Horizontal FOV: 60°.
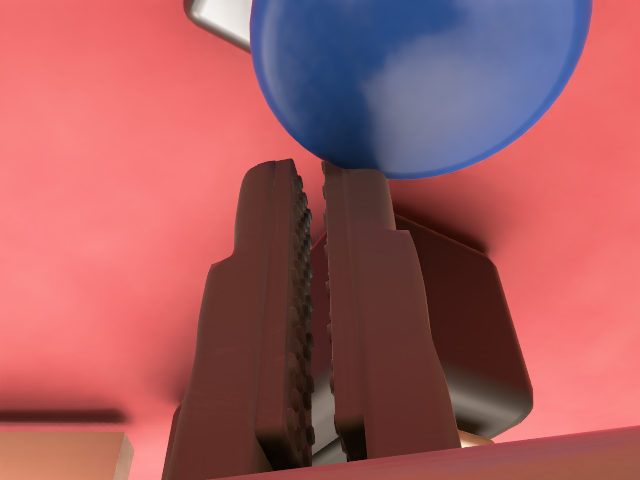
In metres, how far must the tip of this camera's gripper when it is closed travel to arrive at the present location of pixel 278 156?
0.030

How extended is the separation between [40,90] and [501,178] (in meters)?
0.130

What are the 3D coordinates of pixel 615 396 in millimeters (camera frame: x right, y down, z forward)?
(138, 73, 262)

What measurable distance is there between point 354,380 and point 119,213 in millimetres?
131

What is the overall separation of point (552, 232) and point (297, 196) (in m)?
0.111

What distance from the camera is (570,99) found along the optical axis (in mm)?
147

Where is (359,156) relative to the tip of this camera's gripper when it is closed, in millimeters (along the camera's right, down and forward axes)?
(8, 11, -34)

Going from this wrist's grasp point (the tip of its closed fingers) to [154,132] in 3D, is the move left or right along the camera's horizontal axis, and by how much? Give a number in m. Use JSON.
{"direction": "left", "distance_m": 0.044}

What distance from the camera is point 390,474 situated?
41mm

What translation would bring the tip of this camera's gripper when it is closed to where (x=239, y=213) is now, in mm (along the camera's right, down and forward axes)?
(-13, 21, -34)

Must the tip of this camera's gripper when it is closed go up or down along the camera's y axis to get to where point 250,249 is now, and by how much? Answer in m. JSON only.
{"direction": "down", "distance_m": 0.027}

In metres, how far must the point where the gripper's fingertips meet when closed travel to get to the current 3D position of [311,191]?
0.039

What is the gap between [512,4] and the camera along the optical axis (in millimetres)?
79

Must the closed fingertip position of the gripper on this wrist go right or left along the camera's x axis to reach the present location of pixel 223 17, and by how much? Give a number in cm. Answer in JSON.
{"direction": "left", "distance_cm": 1.9}

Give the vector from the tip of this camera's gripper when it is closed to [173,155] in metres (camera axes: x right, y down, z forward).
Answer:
(-0.041, 0.002, 0.027)

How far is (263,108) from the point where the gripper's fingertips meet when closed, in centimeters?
2.3

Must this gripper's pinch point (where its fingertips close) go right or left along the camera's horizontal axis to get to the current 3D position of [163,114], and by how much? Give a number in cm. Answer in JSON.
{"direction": "left", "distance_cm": 4.1}

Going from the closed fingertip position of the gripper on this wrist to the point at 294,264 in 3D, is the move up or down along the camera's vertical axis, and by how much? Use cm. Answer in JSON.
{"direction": "down", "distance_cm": 3.0}

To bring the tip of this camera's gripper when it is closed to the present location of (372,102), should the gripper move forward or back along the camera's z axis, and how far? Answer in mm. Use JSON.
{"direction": "back", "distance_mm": 42}

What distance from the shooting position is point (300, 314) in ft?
0.288
